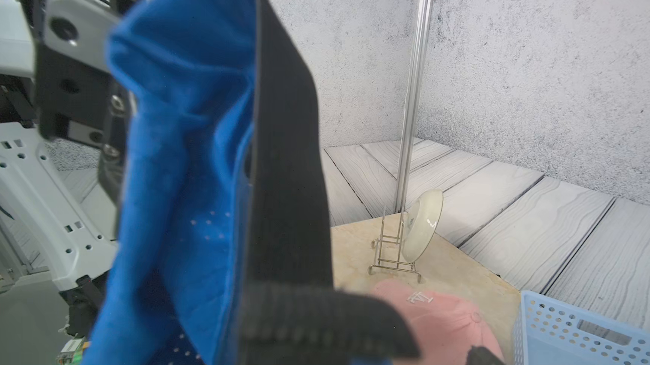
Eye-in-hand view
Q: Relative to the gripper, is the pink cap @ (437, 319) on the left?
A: no
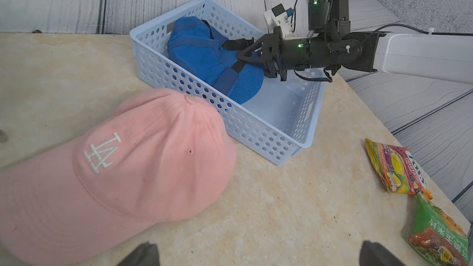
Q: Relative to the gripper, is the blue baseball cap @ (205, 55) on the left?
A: yes
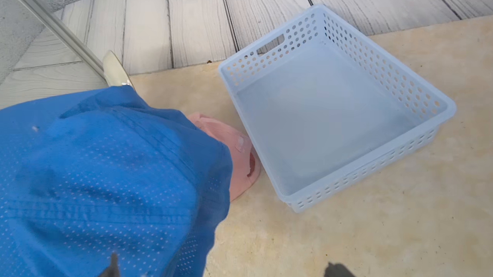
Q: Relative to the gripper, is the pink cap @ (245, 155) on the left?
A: no
